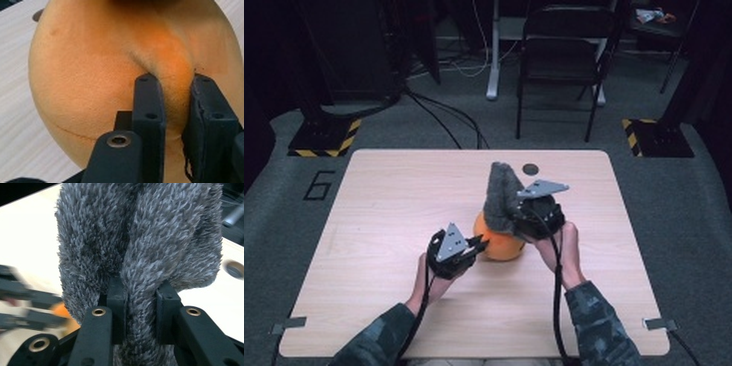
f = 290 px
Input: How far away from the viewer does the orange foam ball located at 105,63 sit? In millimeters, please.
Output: Looks like 104 millimetres.
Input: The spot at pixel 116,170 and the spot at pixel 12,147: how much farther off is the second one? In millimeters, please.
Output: 177 millimetres more distance.
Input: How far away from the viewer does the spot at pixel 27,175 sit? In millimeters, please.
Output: Somewhere near 216 millimetres.
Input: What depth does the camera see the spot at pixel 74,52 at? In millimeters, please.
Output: That's 109 millimetres.
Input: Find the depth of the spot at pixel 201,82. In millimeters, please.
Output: It's about 94 millimetres away.
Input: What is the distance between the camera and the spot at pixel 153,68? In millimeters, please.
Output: The camera is 97 millimetres from the spot at pixel 153,68.
